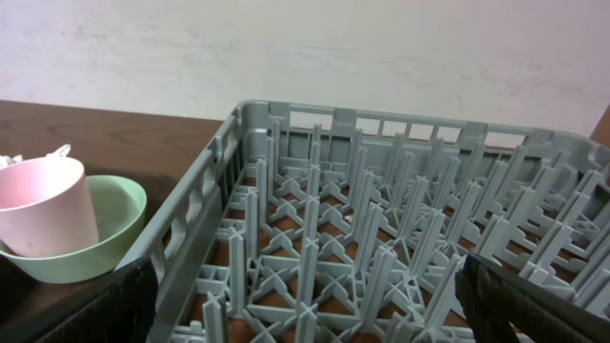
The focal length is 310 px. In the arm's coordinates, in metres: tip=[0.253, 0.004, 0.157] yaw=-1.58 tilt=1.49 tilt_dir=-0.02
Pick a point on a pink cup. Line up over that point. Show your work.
Pink cup: at (48, 215)
Where the gripper would land: below the picture
Gap right in the picture ~ -0.193 m
Gap up in the picture ~ 0.123 m
Picture right, in the arm's axes = (cos(yaw), sin(yaw)) = (cos(-1.58), sin(-1.58)) = (-0.009, -1.000)
Picture up, in the arm's axes = (-sin(yaw), cos(yaw)) = (1.000, -0.009)
Move = gap right * picture right + gap up * picture up = -0.193 * (-0.009, -1.000) + 0.123 * (1.000, -0.009) = (0.125, 0.192) m
Goal = tip + move = (0.253, 0.004) + (0.125, 0.192) = (0.378, 0.196) m
Distance to move = sqrt(0.125**2 + 0.192**2) = 0.229 m
Already lined up (within 0.02 m)? 0.229 >= 0.02, so no
